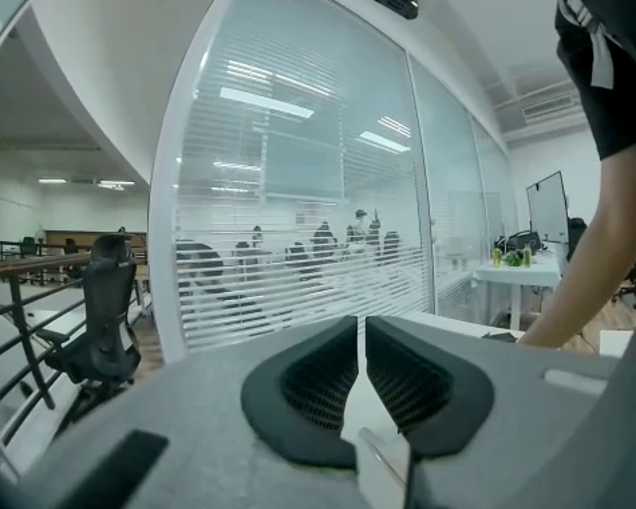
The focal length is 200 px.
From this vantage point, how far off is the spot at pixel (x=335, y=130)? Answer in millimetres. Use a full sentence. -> From where the picture was taken, the spot at pixel (x=335, y=130) is about 675 mm away.
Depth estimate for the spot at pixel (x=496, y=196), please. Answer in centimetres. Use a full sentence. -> Seen from the camera, the spot at pixel (x=496, y=196) lies at a depth of 165.7 cm.
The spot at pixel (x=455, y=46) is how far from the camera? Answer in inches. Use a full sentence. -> The spot at pixel (x=455, y=46) appears at a camera distance of 48.9 in.
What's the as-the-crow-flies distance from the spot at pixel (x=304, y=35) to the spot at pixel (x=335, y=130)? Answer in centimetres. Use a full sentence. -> distance from the spot at pixel (x=304, y=35) to the spot at pixel (x=335, y=130) is roughly 46.4 cm
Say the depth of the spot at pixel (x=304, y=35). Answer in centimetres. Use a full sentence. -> From the lens, the spot at pixel (x=304, y=35) is about 55.6 cm away.
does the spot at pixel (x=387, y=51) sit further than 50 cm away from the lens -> Yes
